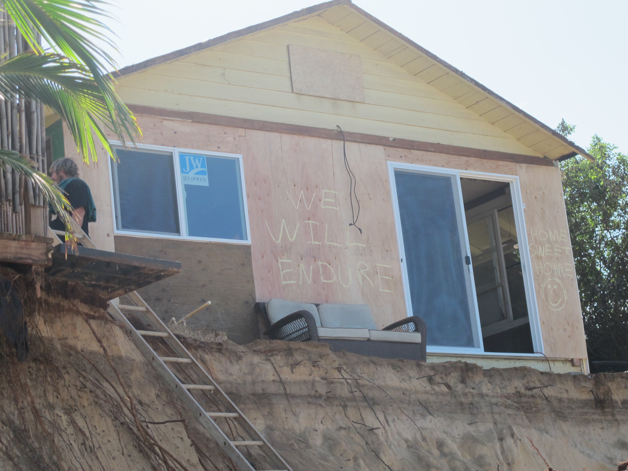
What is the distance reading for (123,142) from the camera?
1041 centimetres

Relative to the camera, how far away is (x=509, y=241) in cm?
2378

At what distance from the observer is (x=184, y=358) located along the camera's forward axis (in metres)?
12.9

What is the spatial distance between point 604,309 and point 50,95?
20.9m

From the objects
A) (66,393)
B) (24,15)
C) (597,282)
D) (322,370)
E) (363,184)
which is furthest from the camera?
(597,282)

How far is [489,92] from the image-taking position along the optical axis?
66.7 feet

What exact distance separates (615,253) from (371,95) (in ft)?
40.6

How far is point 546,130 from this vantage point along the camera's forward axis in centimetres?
2080

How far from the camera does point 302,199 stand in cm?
1800

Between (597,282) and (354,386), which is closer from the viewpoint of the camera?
(354,386)

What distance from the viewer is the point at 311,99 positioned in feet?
62.0

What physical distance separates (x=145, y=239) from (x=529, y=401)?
476cm

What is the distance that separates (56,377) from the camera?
11.6 m

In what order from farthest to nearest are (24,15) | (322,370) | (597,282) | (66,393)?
1. (597,282)
2. (322,370)
3. (66,393)
4. (24,15)

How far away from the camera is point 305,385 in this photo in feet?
48.7

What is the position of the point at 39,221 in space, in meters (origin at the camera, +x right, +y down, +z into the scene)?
(-1.84, -0.09, 11.11)

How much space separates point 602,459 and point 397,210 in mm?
3625

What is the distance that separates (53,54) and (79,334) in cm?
254

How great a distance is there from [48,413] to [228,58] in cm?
757

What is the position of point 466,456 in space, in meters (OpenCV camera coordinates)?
(1.49, 2.16, 16.20)

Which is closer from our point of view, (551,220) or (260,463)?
(260,463)

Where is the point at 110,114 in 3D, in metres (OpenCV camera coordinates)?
(-1.27, -0.75, 10.34)

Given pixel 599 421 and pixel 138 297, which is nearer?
pixel 138 297
